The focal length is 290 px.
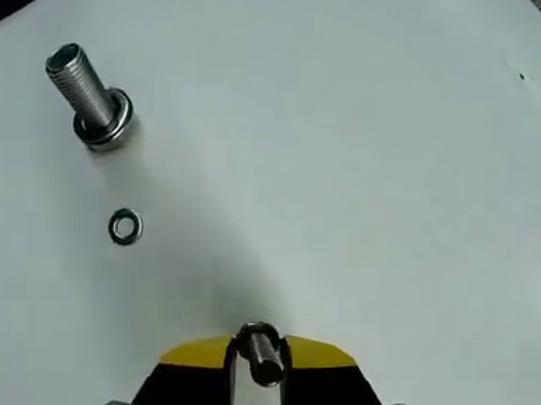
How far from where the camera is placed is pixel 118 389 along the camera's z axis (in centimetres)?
11.3

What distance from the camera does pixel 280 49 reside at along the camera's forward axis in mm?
184

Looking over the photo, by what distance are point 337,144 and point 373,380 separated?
0.134m

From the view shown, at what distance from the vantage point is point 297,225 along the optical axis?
14.9 centimetres

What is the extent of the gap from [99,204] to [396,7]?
0.304m

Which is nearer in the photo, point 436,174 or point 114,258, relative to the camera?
point 114,258

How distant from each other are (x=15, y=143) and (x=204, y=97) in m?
0.141

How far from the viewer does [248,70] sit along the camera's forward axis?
0.575 feet

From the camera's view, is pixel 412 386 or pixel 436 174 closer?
pixel 412 386

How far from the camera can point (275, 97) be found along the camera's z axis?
0.559ft

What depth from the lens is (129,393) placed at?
113 millimetres

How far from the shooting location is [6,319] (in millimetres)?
111

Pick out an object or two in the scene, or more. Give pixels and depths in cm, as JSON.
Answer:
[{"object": "washer", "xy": [114, 233], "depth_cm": 13.7}, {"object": "white table", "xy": [365, 129], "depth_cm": 17.1}]

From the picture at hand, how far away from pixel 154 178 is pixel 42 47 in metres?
0.186

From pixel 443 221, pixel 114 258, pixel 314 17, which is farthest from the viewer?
pixel 314 17

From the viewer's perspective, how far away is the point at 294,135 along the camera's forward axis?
16.4cm

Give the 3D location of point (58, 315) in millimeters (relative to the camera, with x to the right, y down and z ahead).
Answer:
(-114, 61, 119)

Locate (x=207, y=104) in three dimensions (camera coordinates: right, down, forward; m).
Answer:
(-0.037, -0.058, 0.164)
